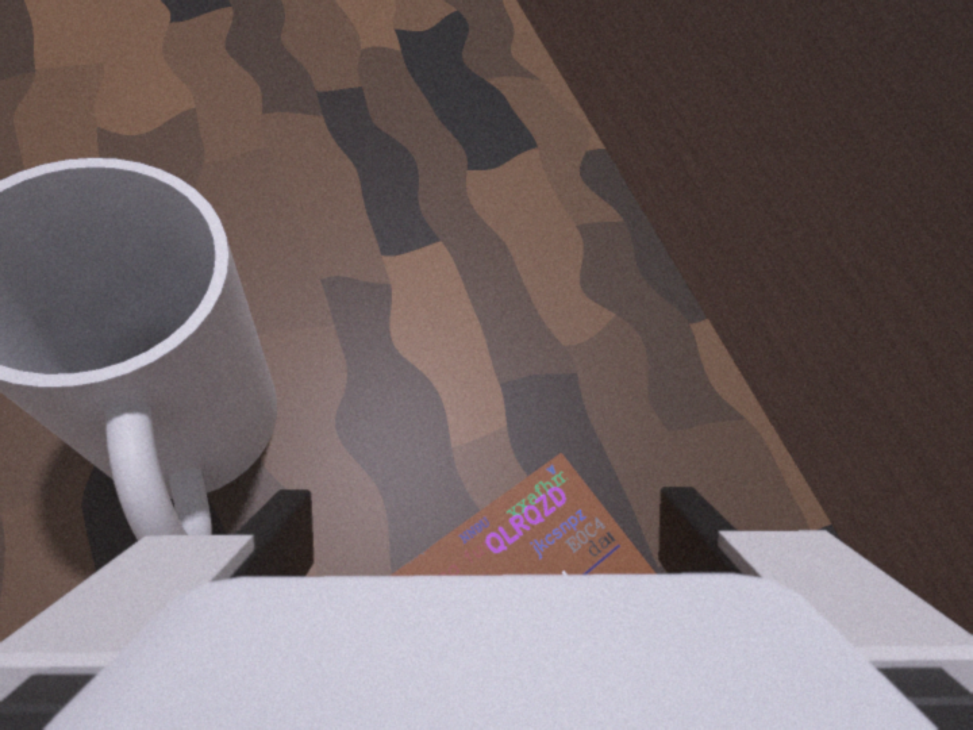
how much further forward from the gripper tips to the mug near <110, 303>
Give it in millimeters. About 83 millimeters.
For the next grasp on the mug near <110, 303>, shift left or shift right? Left.
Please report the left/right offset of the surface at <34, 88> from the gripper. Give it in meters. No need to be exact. Left 0.21 meters.
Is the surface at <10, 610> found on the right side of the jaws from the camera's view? No.
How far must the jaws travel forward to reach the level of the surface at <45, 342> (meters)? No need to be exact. About 0.06 meters.
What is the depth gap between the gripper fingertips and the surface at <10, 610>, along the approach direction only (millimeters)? About 60 millimeters.
